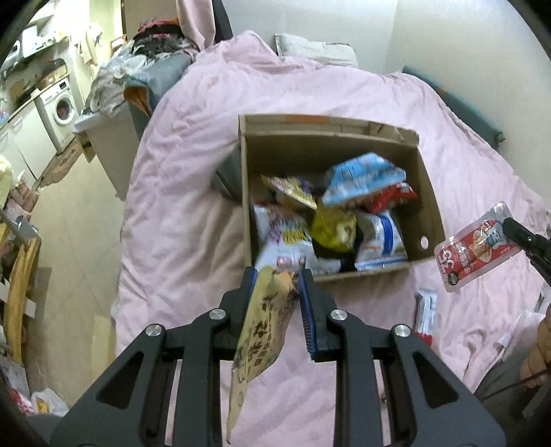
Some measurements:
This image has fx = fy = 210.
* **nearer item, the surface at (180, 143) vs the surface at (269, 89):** the surface at (180, 143)
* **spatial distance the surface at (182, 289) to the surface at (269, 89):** 74.1 centimetres
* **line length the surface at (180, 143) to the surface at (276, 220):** 30.1 centimetres
